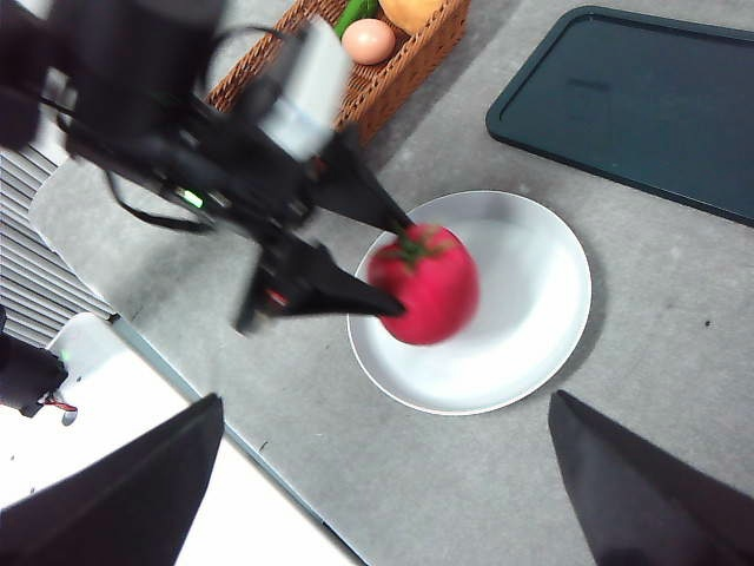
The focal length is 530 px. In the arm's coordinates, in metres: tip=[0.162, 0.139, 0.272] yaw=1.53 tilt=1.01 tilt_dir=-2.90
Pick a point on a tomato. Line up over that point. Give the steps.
Tomato: at (424, 284)
Where the gripper would land: (552, 545)
Gap right in the image ≈ -0.038 m
Gap up in the image ≈ 0.129 m
Image right, in the arm's axes = (cos(yaw), sin(yaw)) = (cos(1.53), sin(1.53)) = (0.041, 0.999)
Image up, in the arm's axes = (-sin(yaw), cos(yaw)) = (-0.999, 0.041)
Move = gap right · image right + gap up · image up = -0.038 · (0.041, 0.999) + 0.129 · (-0.999, 0.041) = (-0.130, -0.033) m
Goal = tip + move = (0.162, 0.139) + (-0.130, -0.033) = (0.032, 0.106) m
Distance to move = √((-0.130)² + (-0.033)²) = 0.134 m
Lined up to begin with (within 0.02 m)? 0.134 ≥ 0.02, so no
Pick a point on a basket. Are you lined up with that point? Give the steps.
Basket: at (394, 71)
Where the gripper would land: (552, 545)
Gap right in the image ≈ -0.068 m
Gap up in the image ≈ 0.377 m
Image right, in the arm's axes = (cos(yaw), sin(yaw)) = (cos(1.53), sin(1.53)) = (0.041, 0.999)
Image up, in the arm's axes = (-sin(yaw), cos(yaw)) = (-0.999, 0.041)
Move = gap right · image right + gap up · image up = -0.068 · (0.041, 0.999) + 0.377 · (-0.999, 0.041) = (-0.379, -0.052) m
Goal = tip + move = (0.162, 0.139) + (-0.379, -0.052) = (-0.217, 0.087) m
Distance to move = √((-0.379)² + (-0.052)²) = 0.383 m
Lined up (within 0.02 m)? 0.383 ≥ 0.02, so no
